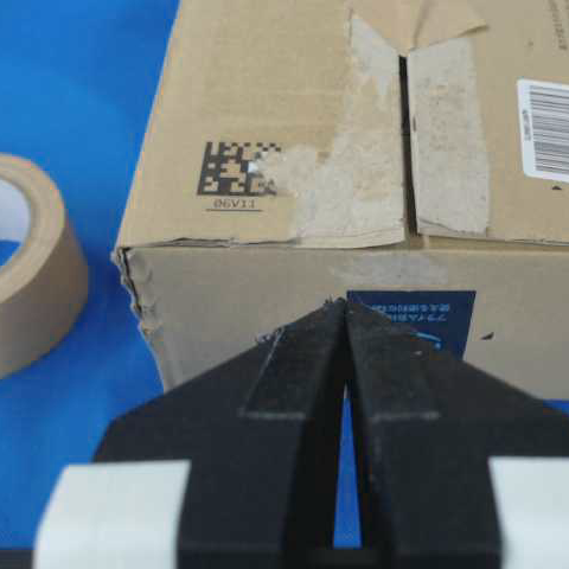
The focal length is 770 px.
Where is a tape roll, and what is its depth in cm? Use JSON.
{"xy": [30, 301], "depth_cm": 33.2}
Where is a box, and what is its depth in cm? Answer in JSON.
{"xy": [443, 165], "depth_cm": 29.4}
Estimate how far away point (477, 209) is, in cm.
28.1
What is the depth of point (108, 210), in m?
0.418
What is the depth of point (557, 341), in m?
0.316
